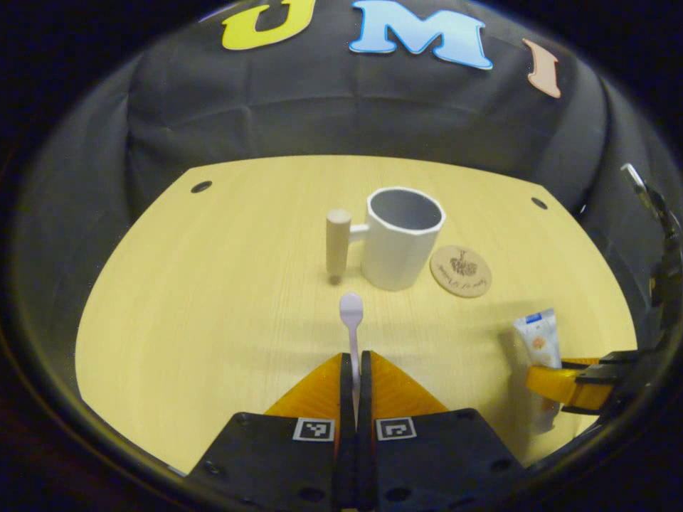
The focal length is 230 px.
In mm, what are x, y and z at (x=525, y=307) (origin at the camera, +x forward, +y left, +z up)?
(245, -269, -84)

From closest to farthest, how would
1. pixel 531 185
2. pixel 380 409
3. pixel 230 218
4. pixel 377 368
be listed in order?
pixel 380 409 < pixel 377 368 < pixel 230 218 < pixel 531 185

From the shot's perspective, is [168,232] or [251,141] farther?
[251,141]

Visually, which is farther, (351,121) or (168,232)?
(351,121)

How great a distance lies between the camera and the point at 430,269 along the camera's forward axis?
298mm

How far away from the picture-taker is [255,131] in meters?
0.54

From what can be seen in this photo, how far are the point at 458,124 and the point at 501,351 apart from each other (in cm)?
61.9

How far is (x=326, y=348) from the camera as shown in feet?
0.73

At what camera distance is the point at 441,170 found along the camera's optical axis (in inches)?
20.75

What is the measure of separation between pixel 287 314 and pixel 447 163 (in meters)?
0.62

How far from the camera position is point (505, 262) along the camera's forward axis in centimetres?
30.8

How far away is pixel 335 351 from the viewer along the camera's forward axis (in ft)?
0.72

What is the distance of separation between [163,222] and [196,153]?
1.268 feet

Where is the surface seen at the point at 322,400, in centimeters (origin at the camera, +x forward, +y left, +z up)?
(8.0, 0.9, -7.1)

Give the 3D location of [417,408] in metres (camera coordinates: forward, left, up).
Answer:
(0.069, -0.030, -0.070)

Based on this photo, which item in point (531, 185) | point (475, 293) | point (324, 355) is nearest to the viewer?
point (324, 355)

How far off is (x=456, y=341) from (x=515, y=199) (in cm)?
49.0

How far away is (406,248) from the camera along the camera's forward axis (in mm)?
216

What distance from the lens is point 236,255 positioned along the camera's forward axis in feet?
1.04

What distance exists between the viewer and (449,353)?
0.21 meters

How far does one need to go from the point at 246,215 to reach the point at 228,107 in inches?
17.89

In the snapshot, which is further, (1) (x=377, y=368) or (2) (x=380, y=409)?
(1) (x=377, y=368)

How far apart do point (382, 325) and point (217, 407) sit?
0.22 meters
